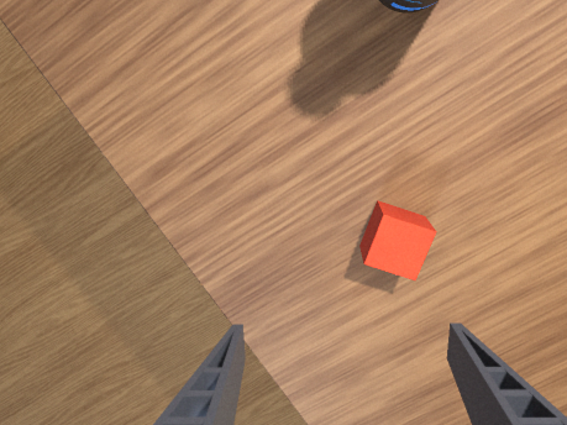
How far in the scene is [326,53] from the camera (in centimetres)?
34.7

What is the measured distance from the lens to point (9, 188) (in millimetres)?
1369

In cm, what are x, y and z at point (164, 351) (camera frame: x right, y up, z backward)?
(-36.9, -43.4, -148.2)

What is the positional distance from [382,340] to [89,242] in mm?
1185

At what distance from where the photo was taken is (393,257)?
34.5cm

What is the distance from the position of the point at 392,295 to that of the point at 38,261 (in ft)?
4.330

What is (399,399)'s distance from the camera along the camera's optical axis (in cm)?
42.5

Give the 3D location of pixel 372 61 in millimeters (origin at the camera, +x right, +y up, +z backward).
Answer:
(66, 112, -346)

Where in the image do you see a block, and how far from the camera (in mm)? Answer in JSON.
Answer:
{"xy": [397, 240], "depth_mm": 341}

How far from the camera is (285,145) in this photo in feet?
1.210

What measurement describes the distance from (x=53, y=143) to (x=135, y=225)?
31.3 cm

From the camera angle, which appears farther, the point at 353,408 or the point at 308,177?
the point at 353,408

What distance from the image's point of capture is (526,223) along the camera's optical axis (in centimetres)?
37.1

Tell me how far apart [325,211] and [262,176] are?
0.059 meters

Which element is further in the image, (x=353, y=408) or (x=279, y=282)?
(x=353, y=408)

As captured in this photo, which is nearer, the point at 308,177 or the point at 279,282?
the point at 308,177

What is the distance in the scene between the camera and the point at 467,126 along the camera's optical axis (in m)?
0.354

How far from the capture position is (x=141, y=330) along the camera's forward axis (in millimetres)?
1467
